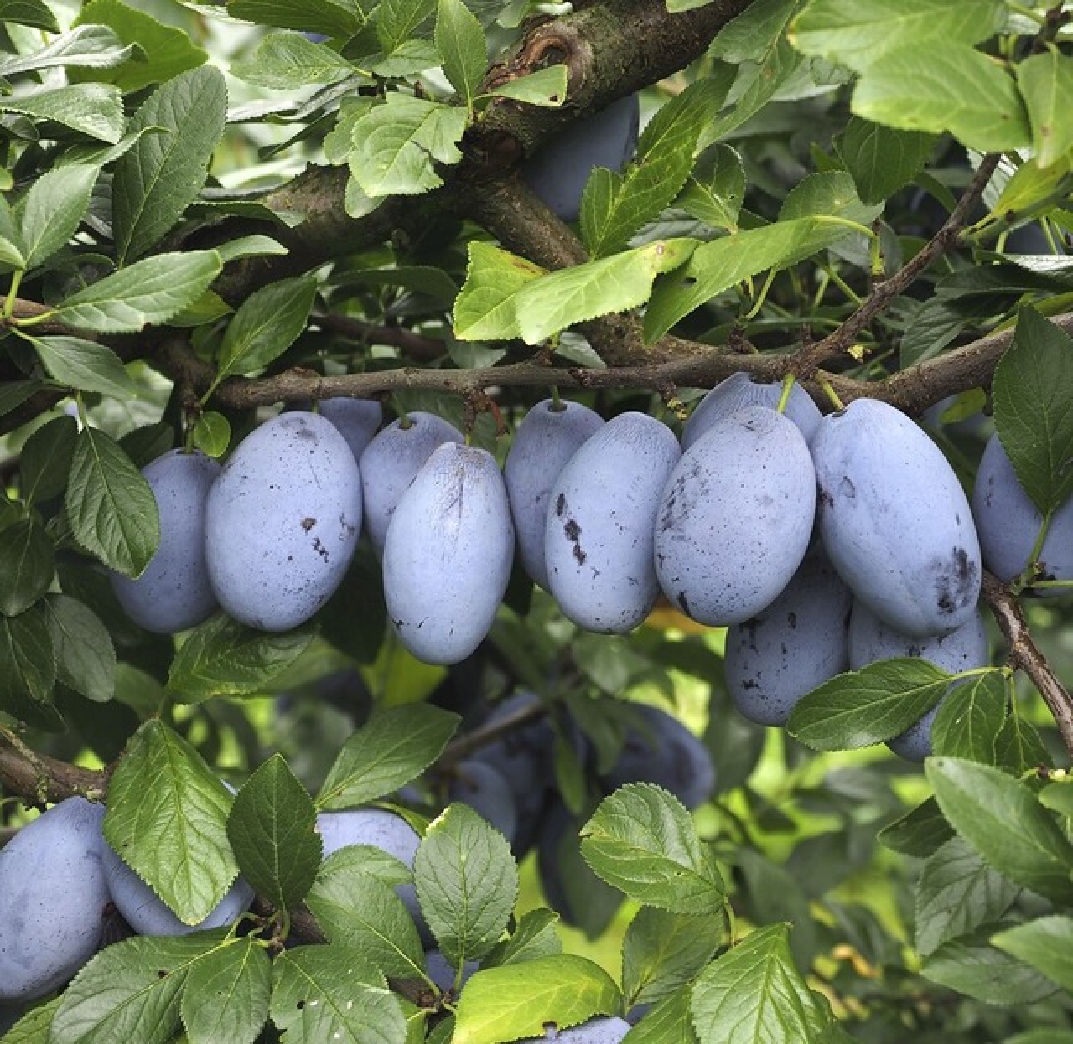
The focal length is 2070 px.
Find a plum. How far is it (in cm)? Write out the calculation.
Position in the image: (896, 520)
Endpoints: (847, 406), (946, 632)
Span in the image = √((946 − 847)² + (632 − 406)²) = 247 px
Actual span ≈ 5.1 cm
Depth = focal length × actual span / span in the image = 2070 × 5.1 / 247 = 42.7 cm
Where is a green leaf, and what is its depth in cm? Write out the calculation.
Position in the image: (555, 292)
Endpoints: (455, 314), (686, 258)
Span in the image = √((686 − 455)² + (314 − 258)²) = 238 px
Actual span ≈ 4.7 cm
Depth = focal length × actual span / span in the image = 2070 × 4.7 / 238 = 40.9 cm
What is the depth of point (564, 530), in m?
0.448
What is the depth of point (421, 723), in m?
0.510
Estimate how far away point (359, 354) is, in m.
0.553
